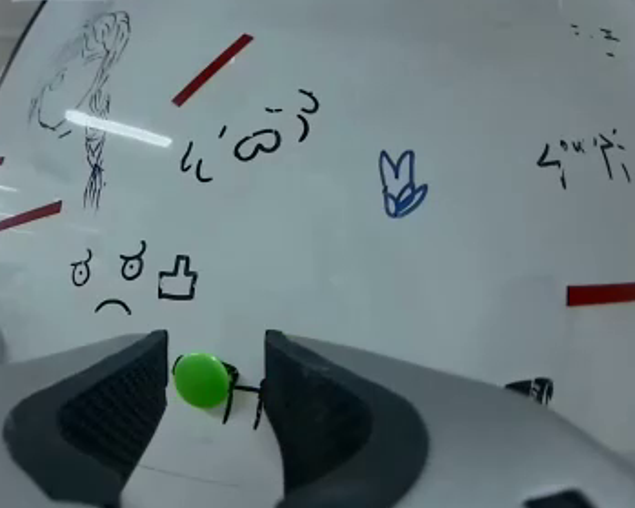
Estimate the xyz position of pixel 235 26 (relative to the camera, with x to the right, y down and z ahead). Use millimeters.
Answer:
(-53, -180, 166)

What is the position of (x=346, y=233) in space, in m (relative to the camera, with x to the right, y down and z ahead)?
(0.015, -0.010, 0.144)

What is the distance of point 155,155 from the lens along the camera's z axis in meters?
0.15

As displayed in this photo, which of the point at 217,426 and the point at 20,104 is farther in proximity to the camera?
the point at 20,104

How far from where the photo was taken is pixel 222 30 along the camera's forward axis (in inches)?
6.54

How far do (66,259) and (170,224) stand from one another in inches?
3.65

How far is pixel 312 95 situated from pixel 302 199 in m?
0.07

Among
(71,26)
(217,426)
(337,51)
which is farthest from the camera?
(71,26)

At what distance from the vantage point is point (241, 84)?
15.8 centimetres

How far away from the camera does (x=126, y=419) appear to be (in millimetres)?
66

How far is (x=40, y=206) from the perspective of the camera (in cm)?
14.9

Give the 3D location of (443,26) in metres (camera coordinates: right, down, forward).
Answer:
(0.103, -0.151, 0.161)

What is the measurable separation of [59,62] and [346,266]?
1.257 ft

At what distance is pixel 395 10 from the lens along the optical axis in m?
0.16

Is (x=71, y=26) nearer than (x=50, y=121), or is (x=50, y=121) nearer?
(x=50, y=121)

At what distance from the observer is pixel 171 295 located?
14.1cm

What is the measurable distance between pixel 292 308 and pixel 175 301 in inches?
2.54

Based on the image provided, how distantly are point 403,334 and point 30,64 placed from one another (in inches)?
20.35

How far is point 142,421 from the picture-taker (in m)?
0.07

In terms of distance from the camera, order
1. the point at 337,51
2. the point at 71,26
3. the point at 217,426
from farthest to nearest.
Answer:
the point at 71,26, the point at 337,51, the point at 217,426

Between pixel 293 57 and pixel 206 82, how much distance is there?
0.216 feet

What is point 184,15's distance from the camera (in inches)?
6.75

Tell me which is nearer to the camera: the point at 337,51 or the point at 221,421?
the point at 221,421
